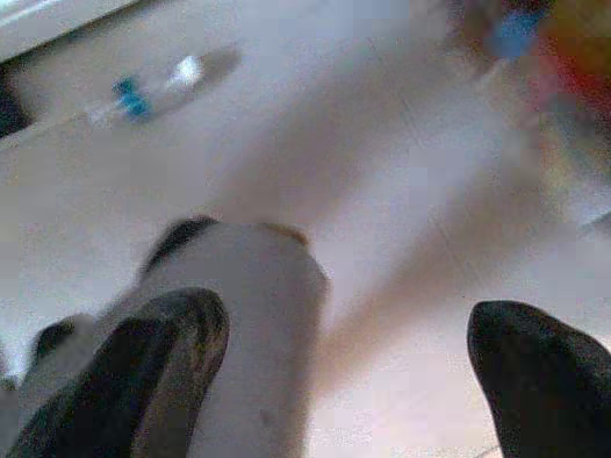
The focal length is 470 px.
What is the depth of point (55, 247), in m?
0.575
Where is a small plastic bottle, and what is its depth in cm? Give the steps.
Position in the image: (144, 98)
Edge pixels: (88, 115), (201, 77)
Size in pixels = √((201 − 88)² + (115 − 77)²) = 119 px
Actual size ≈ 14.6 cm
Depth = focal length × actual size ÷ size in pixels = 470 × 14.6 ÷ 119 = 57.7 cm
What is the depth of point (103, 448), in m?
0.060
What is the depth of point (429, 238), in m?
0.580
